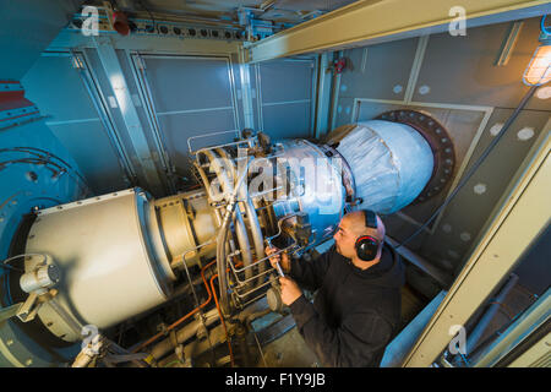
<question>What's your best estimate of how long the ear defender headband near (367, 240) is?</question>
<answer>Maybe 0.23m.</answer>
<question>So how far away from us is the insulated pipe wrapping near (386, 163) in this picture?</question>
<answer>I'd say 1.52m.</answer>
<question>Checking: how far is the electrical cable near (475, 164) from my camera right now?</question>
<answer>Depth: 1.59m.</answer>
